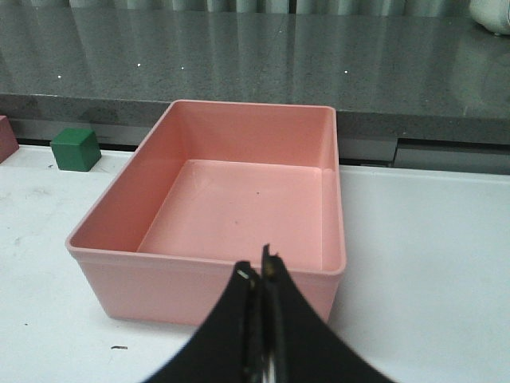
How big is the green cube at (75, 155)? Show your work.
Physical size ≈ 6.5 cm
Endpoints: (75, 128), (75, 170)
Size in the image = 170 - 128 = 42 px
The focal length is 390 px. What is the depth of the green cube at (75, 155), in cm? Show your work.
Distance = focal length × physical size / size in the image = 390 × 6.5 / 42 = 60.4 cm
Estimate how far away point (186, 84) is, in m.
0.654
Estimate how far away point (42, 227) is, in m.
0.510
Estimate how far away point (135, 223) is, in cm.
45.7
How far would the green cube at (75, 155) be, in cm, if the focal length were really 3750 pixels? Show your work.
Distance = focal length × physical size / size in the image = 3750 × 6.5 / 42 = 580.4 cm
